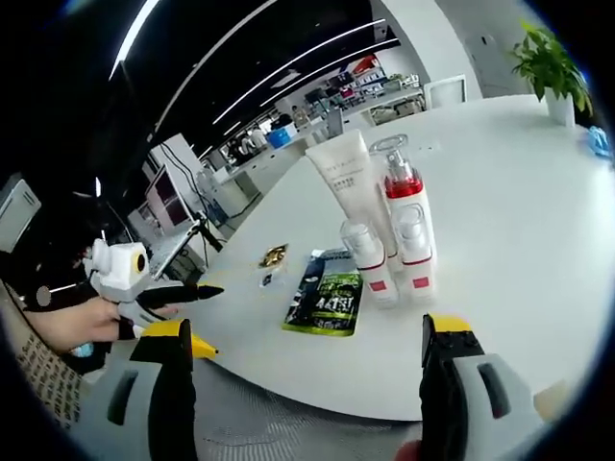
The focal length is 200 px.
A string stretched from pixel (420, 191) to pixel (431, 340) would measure 13 centimeters.
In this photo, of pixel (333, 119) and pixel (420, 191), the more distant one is pixel (333, 119).
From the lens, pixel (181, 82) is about 209 centimeters away.
